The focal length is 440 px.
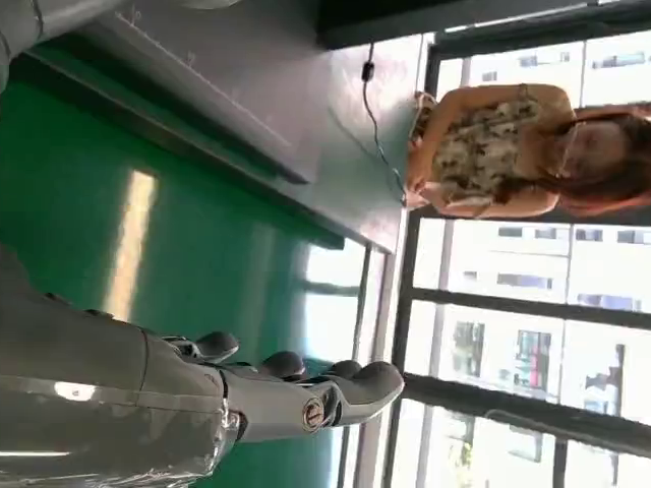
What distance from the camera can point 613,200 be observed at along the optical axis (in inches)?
36.42

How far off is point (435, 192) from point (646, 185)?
1.384ft

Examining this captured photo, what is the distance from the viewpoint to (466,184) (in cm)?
112.0

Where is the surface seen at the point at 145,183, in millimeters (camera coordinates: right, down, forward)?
(-143, -48, 340)

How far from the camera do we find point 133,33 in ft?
0.80

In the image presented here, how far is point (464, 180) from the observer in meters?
1.12

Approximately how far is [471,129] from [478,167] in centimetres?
9.5

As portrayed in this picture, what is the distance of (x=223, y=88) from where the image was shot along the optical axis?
0.31 m

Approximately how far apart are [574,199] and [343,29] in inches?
29.60

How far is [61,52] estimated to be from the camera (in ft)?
0.79

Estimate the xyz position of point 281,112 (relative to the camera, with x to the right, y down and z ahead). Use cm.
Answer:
(-3.9, -11.5, 38.3)

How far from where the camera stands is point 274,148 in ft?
1.25

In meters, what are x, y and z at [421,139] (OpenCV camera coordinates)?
(0.238, -0.262, 1.133)

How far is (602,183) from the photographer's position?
3.075ft

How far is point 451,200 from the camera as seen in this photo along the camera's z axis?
3.791 ft

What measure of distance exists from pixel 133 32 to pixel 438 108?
1.01m
